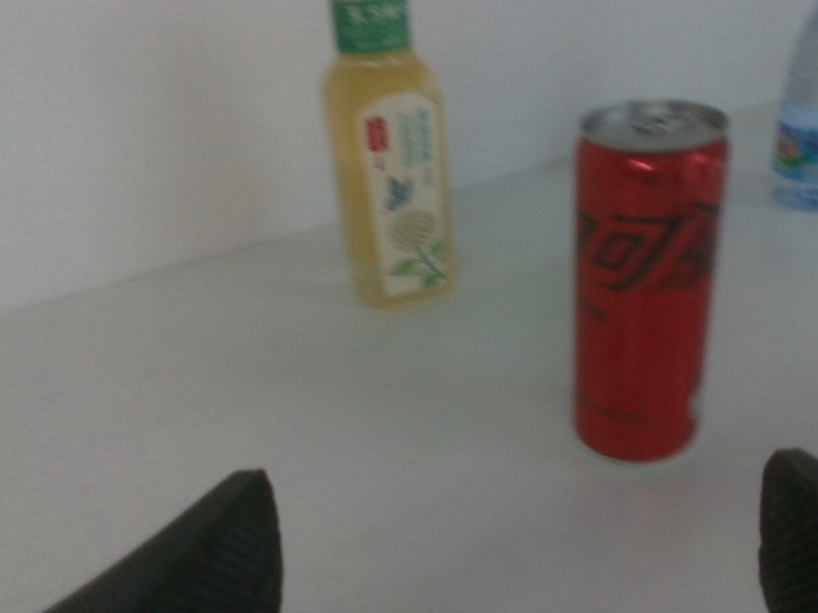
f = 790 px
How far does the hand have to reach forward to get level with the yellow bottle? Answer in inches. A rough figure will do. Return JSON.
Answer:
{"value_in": 13}
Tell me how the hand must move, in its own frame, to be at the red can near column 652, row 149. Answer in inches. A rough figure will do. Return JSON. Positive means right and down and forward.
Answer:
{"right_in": 2, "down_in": -1, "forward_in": 7}
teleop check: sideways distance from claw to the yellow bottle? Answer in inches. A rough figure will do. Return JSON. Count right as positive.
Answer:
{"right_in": -3}
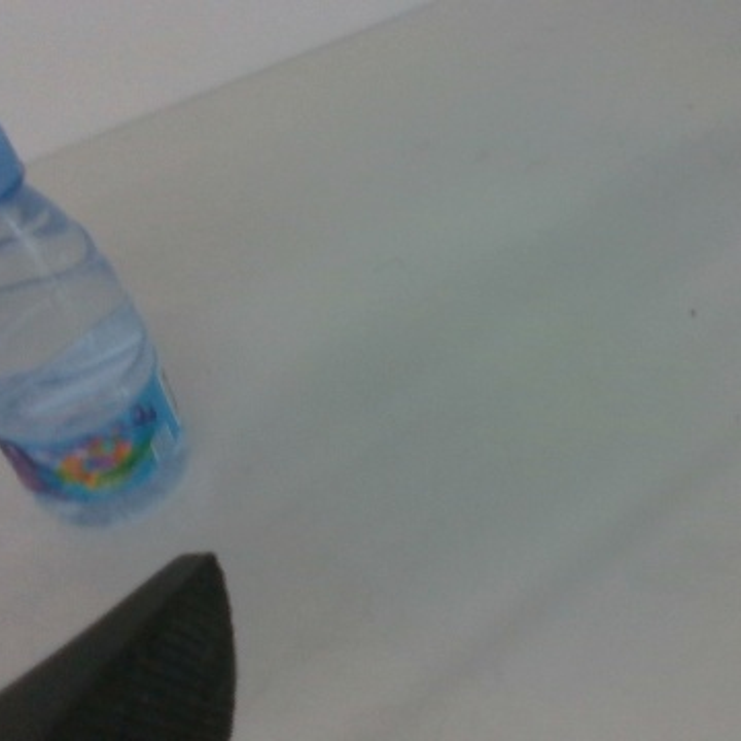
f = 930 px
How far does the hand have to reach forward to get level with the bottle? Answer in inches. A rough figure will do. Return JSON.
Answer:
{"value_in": 8}
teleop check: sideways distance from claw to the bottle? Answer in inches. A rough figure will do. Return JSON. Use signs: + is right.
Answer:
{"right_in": -6}
